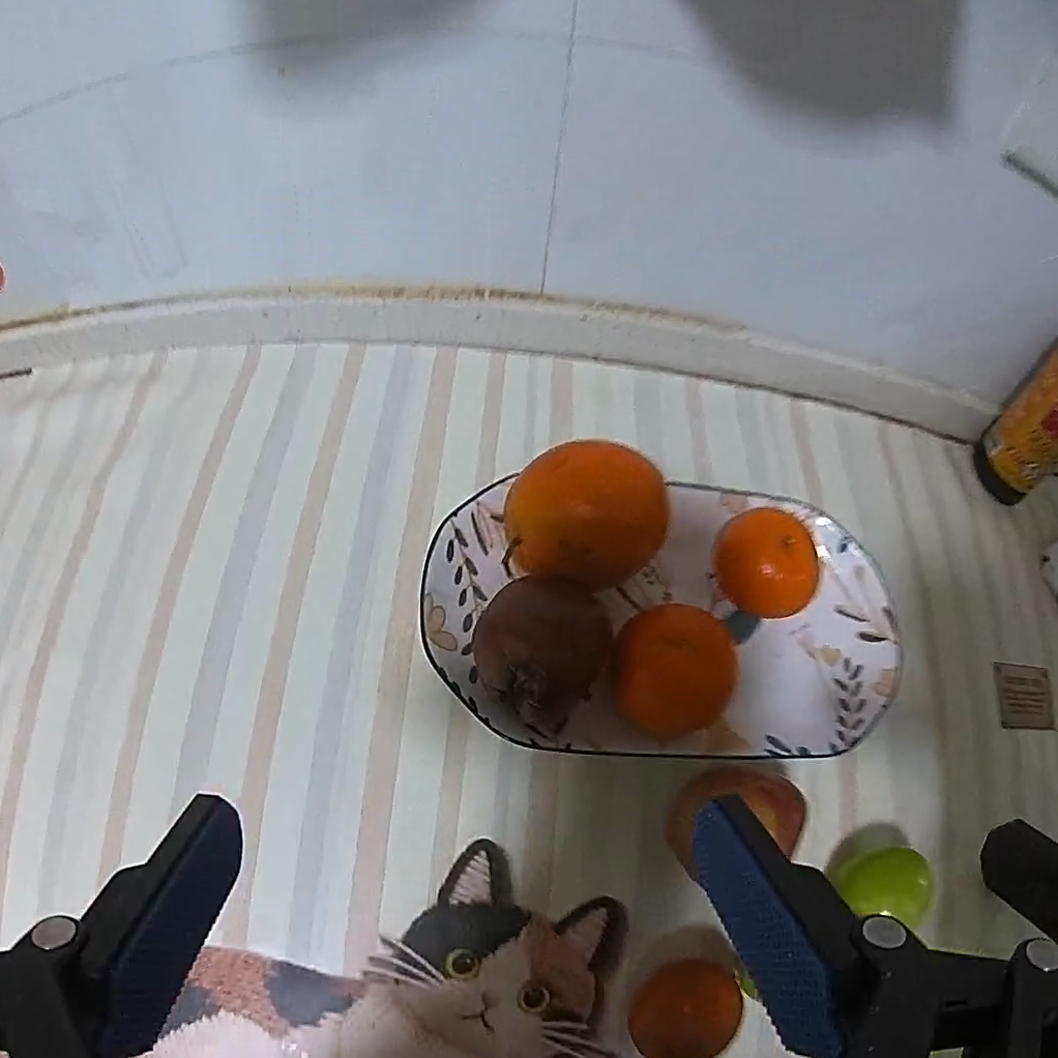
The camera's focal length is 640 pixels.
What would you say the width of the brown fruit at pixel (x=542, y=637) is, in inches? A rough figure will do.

Roughly 2 inches

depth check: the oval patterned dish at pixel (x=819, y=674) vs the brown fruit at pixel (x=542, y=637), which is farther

The oval patterned dish

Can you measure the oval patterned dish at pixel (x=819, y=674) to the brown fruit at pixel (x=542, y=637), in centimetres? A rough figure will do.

Roughly 18 centimetres

